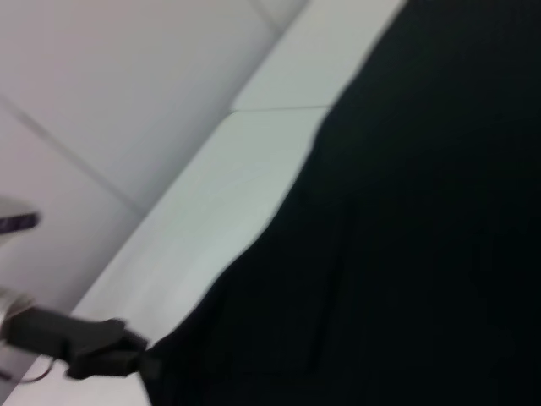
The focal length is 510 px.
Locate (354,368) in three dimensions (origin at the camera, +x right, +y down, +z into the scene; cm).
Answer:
(5.6, 11.6, 36.6)

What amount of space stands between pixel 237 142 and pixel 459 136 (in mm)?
369

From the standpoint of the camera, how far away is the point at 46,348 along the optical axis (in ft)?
1.545

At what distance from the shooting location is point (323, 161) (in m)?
0.558

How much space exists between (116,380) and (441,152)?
0.419m

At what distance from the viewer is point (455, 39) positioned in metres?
0.550

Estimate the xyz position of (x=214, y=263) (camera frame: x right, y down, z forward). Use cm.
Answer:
(-7.0, 6.7, 58.3)

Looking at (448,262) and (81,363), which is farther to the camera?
(81,363)

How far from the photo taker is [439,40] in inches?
22.41

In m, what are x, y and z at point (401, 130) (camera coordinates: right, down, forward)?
(0.123, -0.073, 0.506)

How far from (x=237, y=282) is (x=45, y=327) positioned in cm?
18.1

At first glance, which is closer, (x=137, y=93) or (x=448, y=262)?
(x=448, y=262)

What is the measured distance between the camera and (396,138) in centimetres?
50.2

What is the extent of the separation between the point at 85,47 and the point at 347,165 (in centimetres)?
45.9

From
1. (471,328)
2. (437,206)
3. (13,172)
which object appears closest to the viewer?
(471,328)

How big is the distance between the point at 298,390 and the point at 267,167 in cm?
31.9

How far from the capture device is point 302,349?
408 mm

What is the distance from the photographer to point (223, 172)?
715 mm

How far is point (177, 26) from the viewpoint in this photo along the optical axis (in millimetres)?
817

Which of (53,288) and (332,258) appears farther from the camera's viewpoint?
(53,288)

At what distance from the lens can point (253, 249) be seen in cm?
54.0

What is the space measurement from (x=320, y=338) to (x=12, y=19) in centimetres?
60.2

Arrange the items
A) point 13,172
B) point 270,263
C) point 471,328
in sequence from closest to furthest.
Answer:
point 471,328, point 270,263, point 13,172
